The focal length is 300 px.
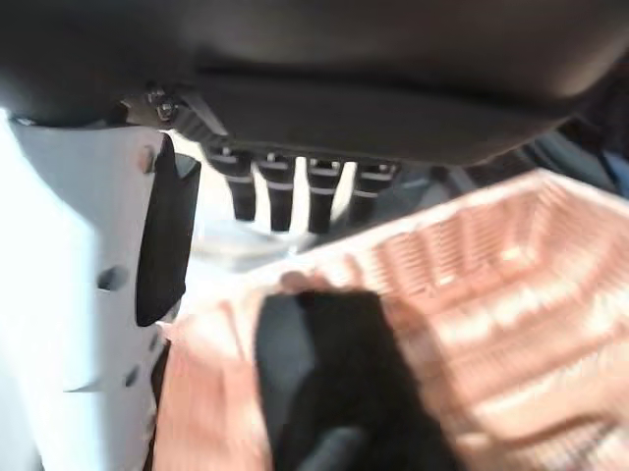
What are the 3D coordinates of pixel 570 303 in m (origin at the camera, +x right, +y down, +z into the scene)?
(0.205, 0.057, 0.231)

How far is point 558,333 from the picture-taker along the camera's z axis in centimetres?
22.0

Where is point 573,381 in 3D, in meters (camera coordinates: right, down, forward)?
(0.180, 0.103, 0.199)

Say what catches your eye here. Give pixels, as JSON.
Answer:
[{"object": "wicker", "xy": [490, 285]}, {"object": "garment", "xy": [344, 392]}]

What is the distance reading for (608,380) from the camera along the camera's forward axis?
0.198m

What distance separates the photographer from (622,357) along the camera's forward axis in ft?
0.679

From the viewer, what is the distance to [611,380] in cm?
19.8

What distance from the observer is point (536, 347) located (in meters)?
0.215

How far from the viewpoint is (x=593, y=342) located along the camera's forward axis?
21.4cm

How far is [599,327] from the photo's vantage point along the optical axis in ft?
0.721

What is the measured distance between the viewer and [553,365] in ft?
0.674

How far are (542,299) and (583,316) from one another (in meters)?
0.030
